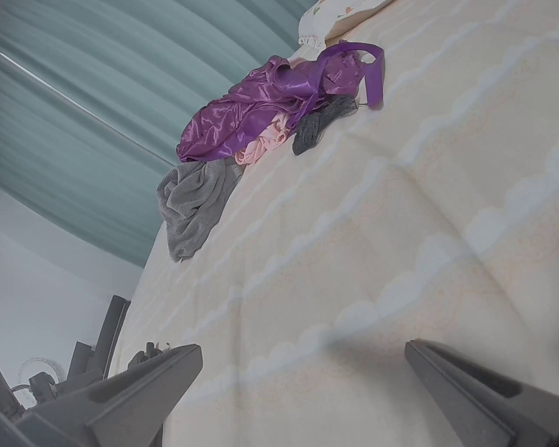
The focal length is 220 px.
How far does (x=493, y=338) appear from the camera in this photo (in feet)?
0.18

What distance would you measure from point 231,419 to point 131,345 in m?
0.69

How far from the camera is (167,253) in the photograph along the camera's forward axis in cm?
70.9

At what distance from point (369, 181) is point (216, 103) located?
0.38m

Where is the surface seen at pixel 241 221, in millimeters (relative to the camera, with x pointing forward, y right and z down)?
(297, -50, -2)

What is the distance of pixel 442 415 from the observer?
53 millimetres

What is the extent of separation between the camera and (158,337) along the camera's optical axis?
37.4cm

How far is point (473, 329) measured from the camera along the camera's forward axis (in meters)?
0.06

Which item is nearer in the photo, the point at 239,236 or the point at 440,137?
the point at 440,137

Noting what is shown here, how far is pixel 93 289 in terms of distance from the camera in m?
2.11

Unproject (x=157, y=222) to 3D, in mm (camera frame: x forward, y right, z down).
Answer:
(2094, -1207, -17)

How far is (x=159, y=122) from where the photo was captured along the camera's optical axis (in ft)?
4.75

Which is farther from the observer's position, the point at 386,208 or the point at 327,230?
the point at 327,230

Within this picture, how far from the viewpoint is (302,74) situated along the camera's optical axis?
26.5cm

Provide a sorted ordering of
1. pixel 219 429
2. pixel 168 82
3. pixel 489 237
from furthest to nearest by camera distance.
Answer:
pixel 168 82 > pixel 219 429 > pixel 489 237

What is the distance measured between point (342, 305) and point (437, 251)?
0.06 m

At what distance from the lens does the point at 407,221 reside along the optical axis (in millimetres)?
109

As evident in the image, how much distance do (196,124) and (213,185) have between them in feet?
0.43

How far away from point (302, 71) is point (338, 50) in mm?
64

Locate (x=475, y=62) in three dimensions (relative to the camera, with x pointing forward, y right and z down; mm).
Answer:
(110, 144, -125)

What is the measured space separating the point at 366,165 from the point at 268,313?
0.13 metres

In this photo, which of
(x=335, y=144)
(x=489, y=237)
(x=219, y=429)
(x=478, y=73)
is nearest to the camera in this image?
(x=489, y=237)
